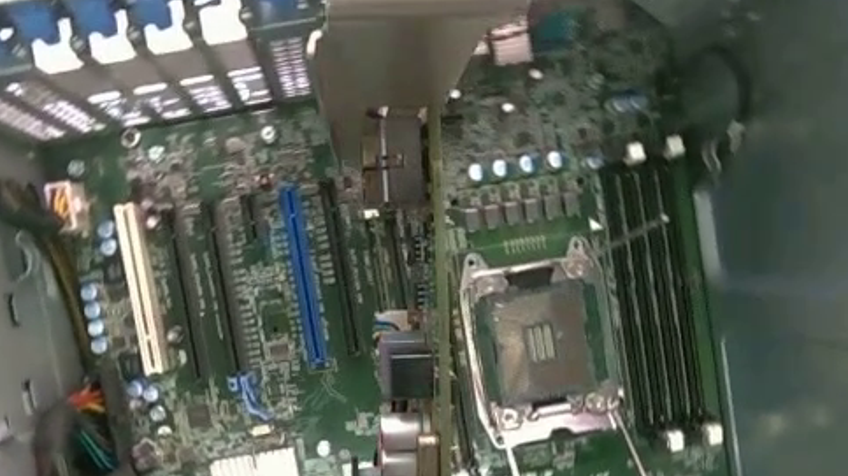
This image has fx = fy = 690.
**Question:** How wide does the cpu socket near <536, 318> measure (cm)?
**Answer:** I'd estimate 7.7 cm.

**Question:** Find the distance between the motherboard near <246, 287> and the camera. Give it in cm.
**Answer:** The depth is 35.8 cm.

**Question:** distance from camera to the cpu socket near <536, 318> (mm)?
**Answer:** Estimated at 359 mm.

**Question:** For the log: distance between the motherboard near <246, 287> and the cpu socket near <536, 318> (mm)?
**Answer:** Approximately 151 mm.

